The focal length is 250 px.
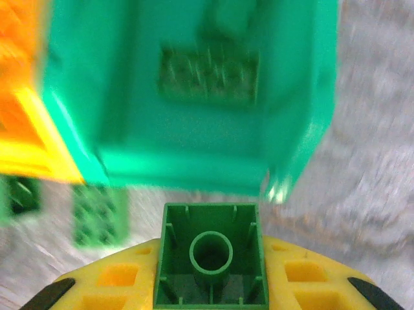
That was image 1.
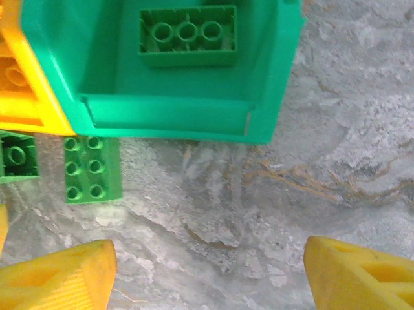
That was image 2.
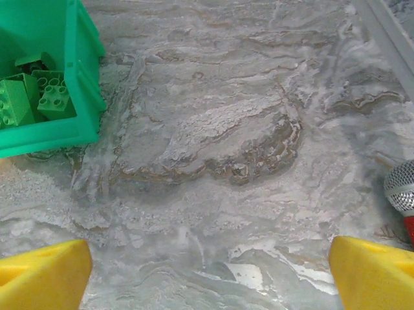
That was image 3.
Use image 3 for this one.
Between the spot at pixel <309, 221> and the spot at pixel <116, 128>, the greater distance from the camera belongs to the spot at pixel <116, 128>.
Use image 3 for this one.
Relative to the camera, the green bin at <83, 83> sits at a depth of 23.9 cm.
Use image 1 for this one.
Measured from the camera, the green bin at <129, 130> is 17.7 cm away.
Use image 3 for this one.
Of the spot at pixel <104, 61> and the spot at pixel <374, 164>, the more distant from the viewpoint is the spot at pixel <104, 61>.
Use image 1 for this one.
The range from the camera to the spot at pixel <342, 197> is 17.6 cm.
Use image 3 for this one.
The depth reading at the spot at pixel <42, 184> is 28.0 cm.
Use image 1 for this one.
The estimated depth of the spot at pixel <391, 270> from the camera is 17.3 cm.
